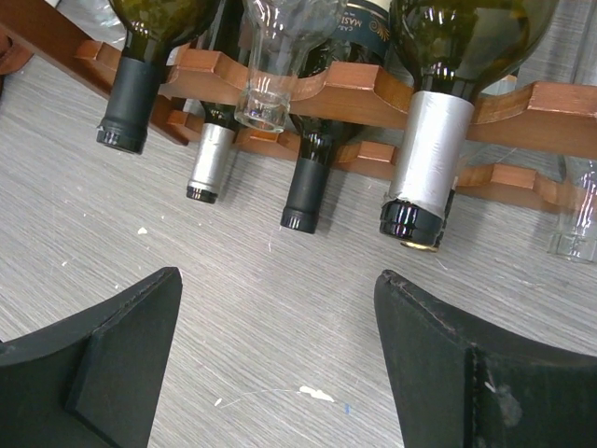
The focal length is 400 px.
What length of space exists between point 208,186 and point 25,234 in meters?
0.27

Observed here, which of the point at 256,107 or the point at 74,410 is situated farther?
the point at 256,107

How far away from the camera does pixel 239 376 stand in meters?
0.35

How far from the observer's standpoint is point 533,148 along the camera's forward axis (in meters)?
0.21

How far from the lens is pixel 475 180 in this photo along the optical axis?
0.30 m

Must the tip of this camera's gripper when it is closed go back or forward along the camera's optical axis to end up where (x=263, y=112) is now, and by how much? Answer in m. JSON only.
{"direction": "forward", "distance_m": 0.077}

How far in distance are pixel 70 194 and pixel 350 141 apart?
322 millimetres

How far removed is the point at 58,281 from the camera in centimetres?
43.1

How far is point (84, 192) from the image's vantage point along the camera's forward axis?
1.455 feet

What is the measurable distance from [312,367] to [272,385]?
3.9cm

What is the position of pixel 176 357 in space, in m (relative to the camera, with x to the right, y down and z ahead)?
(-0.114, 0.126, 0.372)

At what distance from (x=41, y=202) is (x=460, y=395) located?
1.677ft

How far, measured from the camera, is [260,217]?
1.226ft

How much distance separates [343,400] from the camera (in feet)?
1.06

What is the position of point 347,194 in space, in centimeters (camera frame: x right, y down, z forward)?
(4.2, -2.6, 35.5)

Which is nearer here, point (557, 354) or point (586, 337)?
point (557, 354)

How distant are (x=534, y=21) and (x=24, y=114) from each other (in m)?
0.56

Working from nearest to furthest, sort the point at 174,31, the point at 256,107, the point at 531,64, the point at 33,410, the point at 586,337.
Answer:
1. the point at 33,410
2. the point at 256,107
3. the point at 174,31
4. the point at 586,337
5. the point at 531,64

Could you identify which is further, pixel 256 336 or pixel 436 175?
pixel 256 336

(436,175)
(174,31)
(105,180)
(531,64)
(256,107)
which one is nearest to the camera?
(436,175)

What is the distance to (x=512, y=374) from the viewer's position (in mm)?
62

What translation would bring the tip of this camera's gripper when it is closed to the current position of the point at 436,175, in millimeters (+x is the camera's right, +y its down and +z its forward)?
(71, -42, 37)

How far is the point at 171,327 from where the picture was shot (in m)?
0.14

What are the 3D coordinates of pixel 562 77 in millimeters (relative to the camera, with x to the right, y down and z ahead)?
(202, -113, 317)

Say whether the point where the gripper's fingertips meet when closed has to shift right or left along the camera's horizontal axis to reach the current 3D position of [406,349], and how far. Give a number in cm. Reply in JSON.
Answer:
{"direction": "right", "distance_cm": 3.9}

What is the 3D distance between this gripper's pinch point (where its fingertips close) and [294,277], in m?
0.21

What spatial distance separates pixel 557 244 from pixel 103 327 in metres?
0.28
